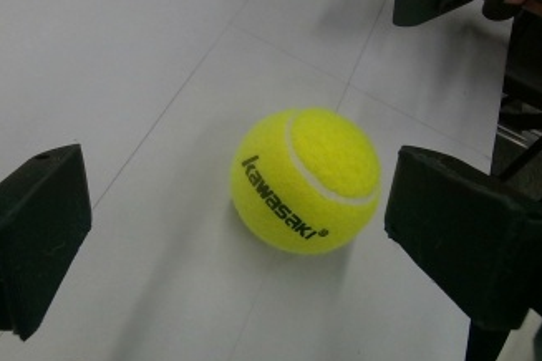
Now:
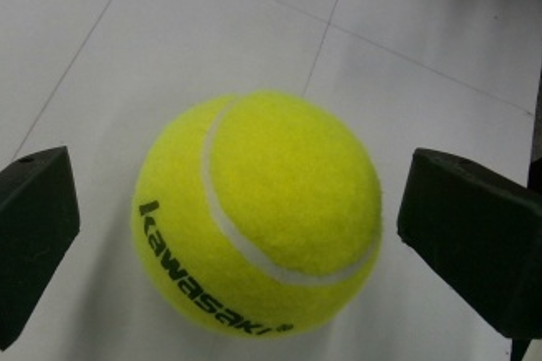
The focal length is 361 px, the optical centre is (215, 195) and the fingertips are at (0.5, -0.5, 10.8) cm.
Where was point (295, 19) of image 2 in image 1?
[325, 80]
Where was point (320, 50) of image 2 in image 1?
[341, 102]
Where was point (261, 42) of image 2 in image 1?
[302, 92]
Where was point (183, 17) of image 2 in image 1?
[251, 72]
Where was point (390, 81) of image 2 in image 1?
[391, 126]
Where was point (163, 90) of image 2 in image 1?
[237, 114]
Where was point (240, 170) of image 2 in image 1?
[307, 138]
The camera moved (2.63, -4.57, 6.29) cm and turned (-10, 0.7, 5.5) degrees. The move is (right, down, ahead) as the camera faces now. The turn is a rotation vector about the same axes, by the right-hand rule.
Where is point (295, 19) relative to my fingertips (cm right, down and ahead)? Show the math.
Same point in image 1: (325, 80)
Lens distortion: small
Without the rotation = (325, 80) rotated by (10, -0.7, -5.5) degrees = (313, -5)
Disparity in y = -5 - 19 = -24 px
Pixels from centre = -5 - 195 = -200 px
Depth = (focal length * move down - pixels from centre * move ahead) / disparity = (361 * (-4.57) - (-200) * 6.29) / (-24) = (-1649.77 - (-1258)) / (-24) = -391.77 / (-24) = 16.3 cm
Right of the camera = (x - centre x) * depth / focal length = (295 - 215) * 16.3 / 361 = 3.6 cm
Down from the camera = (y - centre y) * depth / focal length = (19 - 195) * 16.3 / 361 = -7.9 cm
From the fingertips = (right, down, depth) - fingertips = (3.6, -7.9, 16.3) - (0.5, -0.5, 10.8) = (3.1, -7.4, 5.5) cm
Between the fingers? no
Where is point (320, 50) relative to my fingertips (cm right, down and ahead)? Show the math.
Same point in image 1: (341, 102)
Lens distortion: small
Without the rotation = (341, 102) rotated by (10, -0.7, -5.5) degrees = (331, 19)
Disparity in y = 19 - 50 = -31 px
Pixels from centre = 19 - 195 = -176 px
Depth = (focal length * move down - pixels from centre * move ahead) / disparity = (361 * (-4.57) - (-176) * 6.29) / (-31) = (-1649.77 - (-1107.04)) / (-31) = -542.73 / (-31) = 17.5 cm
Right of the camera = (x - centre x) * depth / focal length = (320 - 215) * 17.5 / 361 = 5.1 cm
Down from the camera = (y - centre y) * depth / focal length = (50 - 195) * 17.5 / 361 = -7.0 cm
From the fingertips = (right, down, depth) - fingertips = (5.1, -7.0, 17.5) - (0.5, -0.5, 10.8) = (4.6, -6.5, 6.7) cm
Between the fingers? no
